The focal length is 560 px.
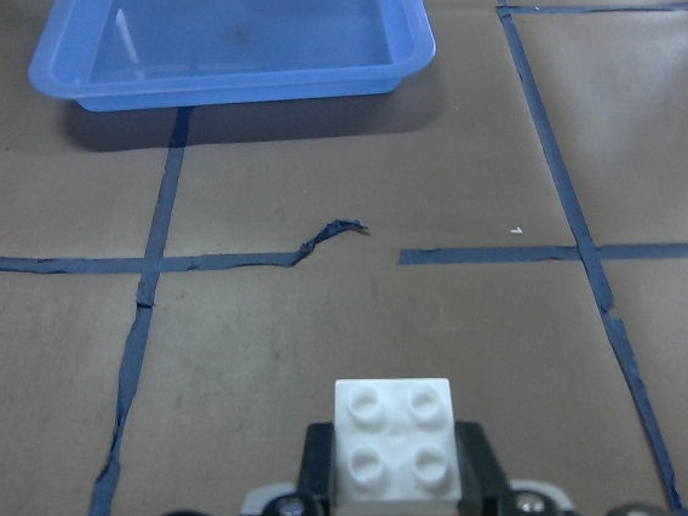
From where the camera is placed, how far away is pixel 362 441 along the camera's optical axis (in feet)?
0.487

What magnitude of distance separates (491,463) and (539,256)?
0.635ft

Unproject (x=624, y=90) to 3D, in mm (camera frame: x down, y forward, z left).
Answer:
(-117, 389, -195)

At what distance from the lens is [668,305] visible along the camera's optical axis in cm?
28.6

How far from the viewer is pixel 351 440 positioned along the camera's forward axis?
149mm

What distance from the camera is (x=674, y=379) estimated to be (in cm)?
26.2

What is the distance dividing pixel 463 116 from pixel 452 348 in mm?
173

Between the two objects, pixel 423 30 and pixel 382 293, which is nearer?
pixel 382 293

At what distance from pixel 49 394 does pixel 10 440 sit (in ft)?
0.079

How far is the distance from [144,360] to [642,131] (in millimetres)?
332

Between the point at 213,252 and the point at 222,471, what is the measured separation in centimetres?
11.8

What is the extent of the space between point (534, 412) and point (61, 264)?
0.833ft

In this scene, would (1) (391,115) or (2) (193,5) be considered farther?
(2) (193,5)

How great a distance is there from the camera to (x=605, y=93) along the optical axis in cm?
38.6

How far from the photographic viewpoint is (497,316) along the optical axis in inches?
11.18

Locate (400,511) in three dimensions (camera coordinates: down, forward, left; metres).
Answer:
(0.065, 0.145, -0.015)

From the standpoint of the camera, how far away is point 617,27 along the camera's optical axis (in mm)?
434

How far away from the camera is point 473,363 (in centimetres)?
26.9

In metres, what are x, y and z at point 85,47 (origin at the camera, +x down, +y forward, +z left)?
(-0.155, 0.416, 0.190)

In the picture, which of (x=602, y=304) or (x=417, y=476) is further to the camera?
(x=602, y=304)

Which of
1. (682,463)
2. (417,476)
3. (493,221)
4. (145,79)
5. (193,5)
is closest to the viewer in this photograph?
(417,476)

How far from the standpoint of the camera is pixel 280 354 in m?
0.274

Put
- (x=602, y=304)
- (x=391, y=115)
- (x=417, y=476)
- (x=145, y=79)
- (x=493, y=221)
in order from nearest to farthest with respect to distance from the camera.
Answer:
1. (x=417, y=476)
2. (x=602, y=304)
3. (x=493, y=221)
4. (x=391, y=115)
5. (x=145, y=79)
